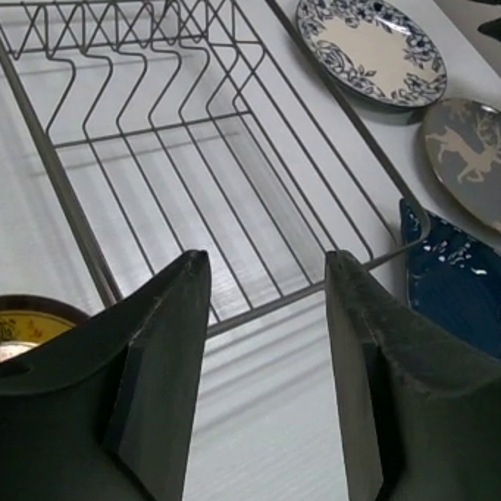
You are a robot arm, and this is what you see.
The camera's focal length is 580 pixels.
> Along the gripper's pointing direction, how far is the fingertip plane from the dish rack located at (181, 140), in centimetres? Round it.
30
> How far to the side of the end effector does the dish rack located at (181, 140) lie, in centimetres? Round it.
9 left
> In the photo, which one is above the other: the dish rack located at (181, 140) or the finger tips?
the dish rack located at (181, 140)
